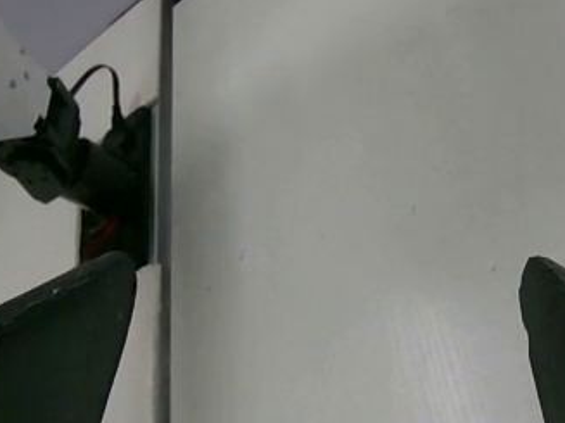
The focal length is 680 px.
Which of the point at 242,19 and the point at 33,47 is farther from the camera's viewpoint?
the point at 33,47

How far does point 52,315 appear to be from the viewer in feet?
0.381

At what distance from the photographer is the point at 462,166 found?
17.11 inches

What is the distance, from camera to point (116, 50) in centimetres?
84.7

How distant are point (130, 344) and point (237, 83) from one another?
0.258 meters

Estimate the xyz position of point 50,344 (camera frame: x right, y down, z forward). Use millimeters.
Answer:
(-38, 22, 116)

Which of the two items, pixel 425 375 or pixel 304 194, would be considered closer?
pixel 425 375

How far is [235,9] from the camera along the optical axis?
716 millimetres

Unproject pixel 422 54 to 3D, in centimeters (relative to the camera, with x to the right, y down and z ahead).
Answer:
(10.6, -11.9, 50.1)

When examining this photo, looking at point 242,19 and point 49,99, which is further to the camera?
point 242,19

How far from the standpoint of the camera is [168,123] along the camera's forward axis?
713 mm

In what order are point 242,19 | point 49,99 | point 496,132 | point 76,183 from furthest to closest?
point 242,19 → point 76,183 → point 49,99 → point 496,132

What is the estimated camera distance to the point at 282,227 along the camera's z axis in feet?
1.741

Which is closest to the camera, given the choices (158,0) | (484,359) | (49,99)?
(484,359)

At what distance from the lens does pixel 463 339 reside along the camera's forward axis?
38.6 centimetres

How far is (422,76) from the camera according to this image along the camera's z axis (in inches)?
19.35

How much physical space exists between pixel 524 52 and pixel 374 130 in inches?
4.85

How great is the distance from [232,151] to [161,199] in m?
0.088

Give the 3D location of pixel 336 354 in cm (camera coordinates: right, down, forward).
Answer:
(3.6, 9.3, 44.6)

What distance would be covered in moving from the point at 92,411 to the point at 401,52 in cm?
43.5

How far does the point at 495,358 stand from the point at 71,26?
729mm

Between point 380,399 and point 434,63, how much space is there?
0.242m

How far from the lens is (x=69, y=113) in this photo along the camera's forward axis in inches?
24.43
